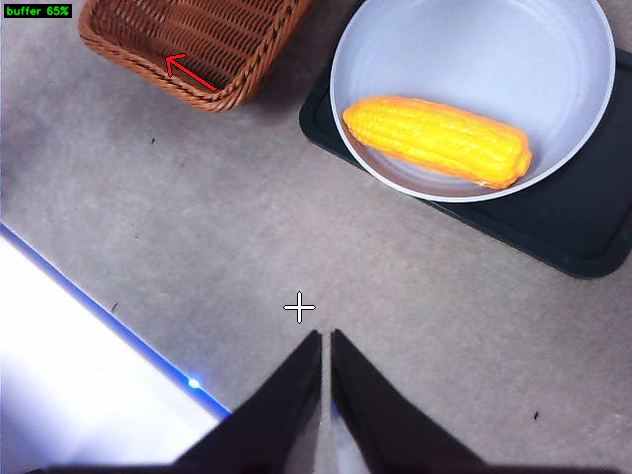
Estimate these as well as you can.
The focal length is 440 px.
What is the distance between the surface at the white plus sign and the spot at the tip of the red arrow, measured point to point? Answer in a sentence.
The vector from the surface at the white plus sign to the spot at the tip of the red arrow has a length of 266 mm.
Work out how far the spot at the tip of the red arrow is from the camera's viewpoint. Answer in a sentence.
The camera sees the spot at the tip of the red arrow at a depth of 419 mm.
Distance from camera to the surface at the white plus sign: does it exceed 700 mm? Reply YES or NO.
NO.
